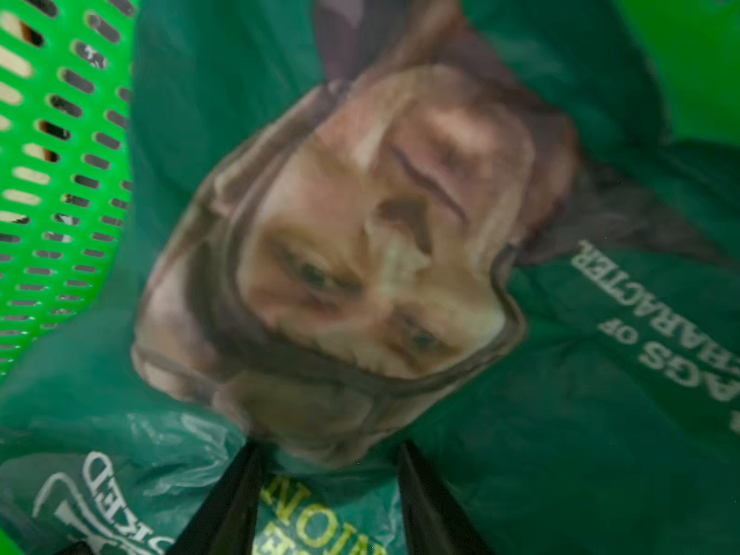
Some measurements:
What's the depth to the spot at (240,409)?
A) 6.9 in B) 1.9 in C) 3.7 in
C) 3.7 in
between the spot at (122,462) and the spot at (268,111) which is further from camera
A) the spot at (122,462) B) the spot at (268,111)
A) the spot at (122,462)
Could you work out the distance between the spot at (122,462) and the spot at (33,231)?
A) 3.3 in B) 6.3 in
A) 3.3 in
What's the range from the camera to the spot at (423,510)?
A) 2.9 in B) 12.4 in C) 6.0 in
A) 2.9 in
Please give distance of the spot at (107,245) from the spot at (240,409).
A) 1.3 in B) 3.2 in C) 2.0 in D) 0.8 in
B) 3.2 in
